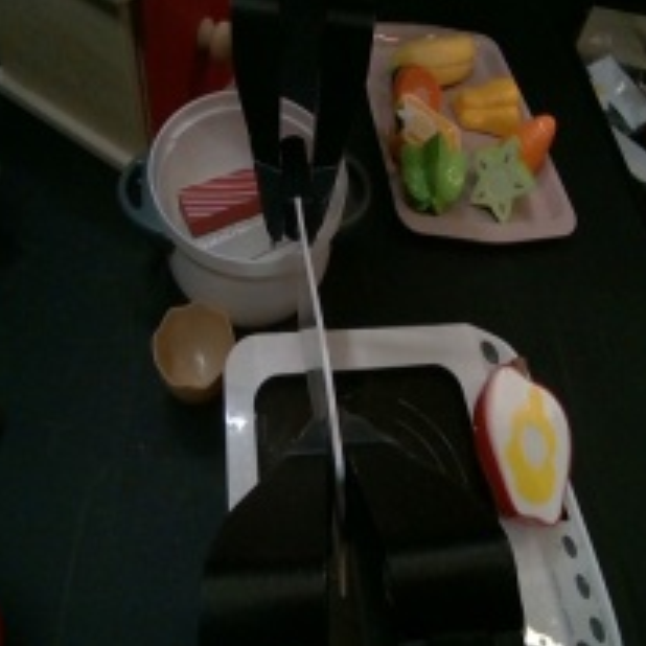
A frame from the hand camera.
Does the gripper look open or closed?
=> The gripper looks nearly closed, with its black jaws close together around a thin strip.
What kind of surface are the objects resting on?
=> A dark, flat surface
Which is nearer in depth, the white pot at (236, 290) or point (515, 255)?
=> the white pot at (236, 290)
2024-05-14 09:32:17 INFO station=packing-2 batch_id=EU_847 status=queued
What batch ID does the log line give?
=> The batch ID in the log line is EU_847.
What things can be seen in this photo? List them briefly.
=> White pot, striped block, eggshell-like cup, tray of toy produce, halved toy fruit, white-framed black panel
